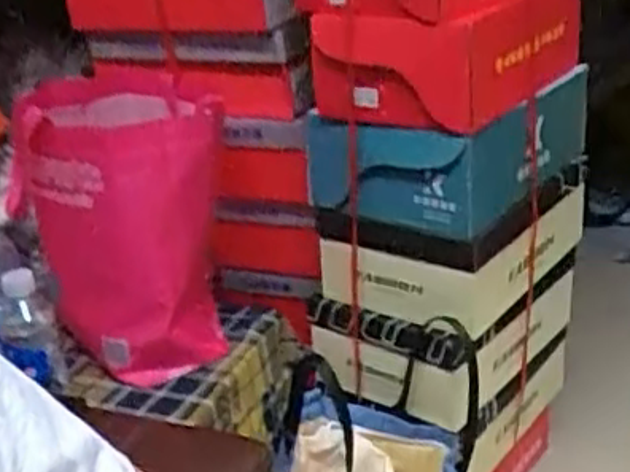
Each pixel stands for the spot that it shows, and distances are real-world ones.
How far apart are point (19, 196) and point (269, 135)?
12.29 inches

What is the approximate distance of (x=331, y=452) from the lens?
1.055m

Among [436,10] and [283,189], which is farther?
[283,189]

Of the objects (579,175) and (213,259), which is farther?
(213,259)

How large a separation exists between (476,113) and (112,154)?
0.429m

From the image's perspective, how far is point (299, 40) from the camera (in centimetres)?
108.1

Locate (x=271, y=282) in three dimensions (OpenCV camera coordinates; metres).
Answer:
(-0.061, 0.065, 1.276)

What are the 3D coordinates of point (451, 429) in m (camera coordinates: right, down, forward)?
(0.159, 0.227, 1.052)

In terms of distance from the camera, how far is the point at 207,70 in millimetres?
1188

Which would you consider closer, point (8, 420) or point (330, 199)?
point (8, 420)

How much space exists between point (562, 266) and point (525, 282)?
106 mm

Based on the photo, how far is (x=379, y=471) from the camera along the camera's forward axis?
39.49 inches

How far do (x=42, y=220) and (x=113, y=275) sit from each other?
10.8cm

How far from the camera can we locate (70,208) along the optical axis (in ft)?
3.346

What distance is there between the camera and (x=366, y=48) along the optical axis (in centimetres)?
102.9

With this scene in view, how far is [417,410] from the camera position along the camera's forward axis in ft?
3.553

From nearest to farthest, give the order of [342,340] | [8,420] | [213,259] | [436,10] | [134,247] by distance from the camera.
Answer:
[8,420] → [436,10] → [134,247] → [342,340] → [213,259]

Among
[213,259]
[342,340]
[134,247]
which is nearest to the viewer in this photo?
[134,247]

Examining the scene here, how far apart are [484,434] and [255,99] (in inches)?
20.13

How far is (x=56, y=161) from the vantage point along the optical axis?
3.270 feet

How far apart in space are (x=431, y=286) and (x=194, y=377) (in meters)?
0.301

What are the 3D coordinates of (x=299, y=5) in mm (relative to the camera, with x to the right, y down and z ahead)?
(-17, -268, 1056)

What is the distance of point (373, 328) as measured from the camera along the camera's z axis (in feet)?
3.570
